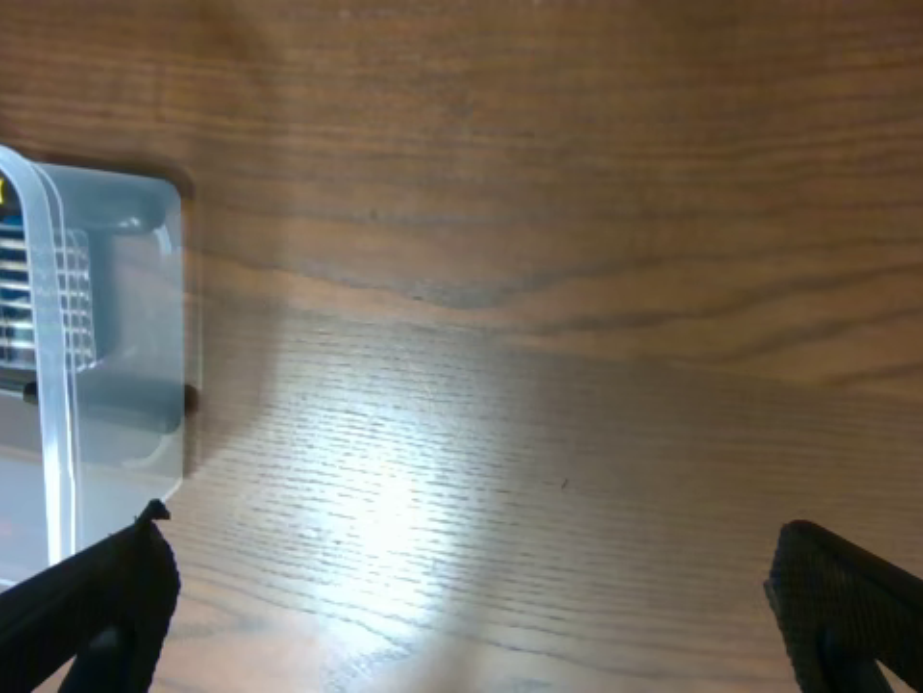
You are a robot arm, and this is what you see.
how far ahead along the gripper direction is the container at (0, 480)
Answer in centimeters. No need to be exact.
About 22 cm.

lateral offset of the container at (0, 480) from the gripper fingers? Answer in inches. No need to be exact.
Left: 11 in.

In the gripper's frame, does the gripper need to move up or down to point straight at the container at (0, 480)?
Down.

